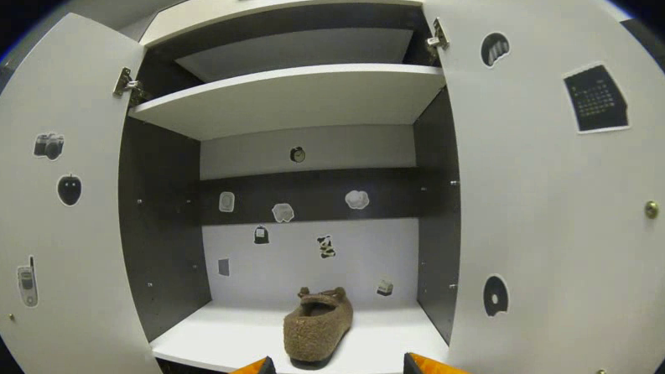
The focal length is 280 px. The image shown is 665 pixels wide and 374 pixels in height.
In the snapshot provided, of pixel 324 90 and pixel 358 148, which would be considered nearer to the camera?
pixel 324 90

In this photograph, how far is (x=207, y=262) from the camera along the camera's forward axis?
60.2cm

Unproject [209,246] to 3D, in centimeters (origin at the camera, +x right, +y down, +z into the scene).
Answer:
(-31.1, 16.0, 60.6)

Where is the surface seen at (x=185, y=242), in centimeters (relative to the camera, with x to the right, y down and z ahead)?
(-33.1, 12.9, 52.5)

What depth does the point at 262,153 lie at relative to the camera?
2.046ft

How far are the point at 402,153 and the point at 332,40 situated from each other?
0.331 m

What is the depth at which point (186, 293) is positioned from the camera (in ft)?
1.584

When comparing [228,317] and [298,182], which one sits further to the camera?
[298,182]

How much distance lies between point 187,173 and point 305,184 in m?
0.283

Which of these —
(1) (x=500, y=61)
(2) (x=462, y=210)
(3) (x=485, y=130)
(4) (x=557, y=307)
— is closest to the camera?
(4) (x=557, y=307)

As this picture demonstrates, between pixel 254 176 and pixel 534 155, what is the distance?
56.8 centimetres

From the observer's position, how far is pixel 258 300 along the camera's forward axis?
1.912 ft

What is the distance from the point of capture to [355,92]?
42.1 cm

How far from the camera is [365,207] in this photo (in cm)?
59.3

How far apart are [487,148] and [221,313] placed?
603mm

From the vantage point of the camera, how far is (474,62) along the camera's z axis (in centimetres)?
23.0

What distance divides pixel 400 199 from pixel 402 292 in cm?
24.4

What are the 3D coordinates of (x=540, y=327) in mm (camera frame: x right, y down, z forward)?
(153, 105, 123)

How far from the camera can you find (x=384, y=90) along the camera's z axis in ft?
1.352

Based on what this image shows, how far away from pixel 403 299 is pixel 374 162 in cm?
36.8

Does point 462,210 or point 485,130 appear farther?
point 462,210

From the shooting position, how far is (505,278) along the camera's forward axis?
0.617 feet

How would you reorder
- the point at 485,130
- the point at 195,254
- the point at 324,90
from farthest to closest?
the point at 195,254
the point at 324,90
the point at 485,130
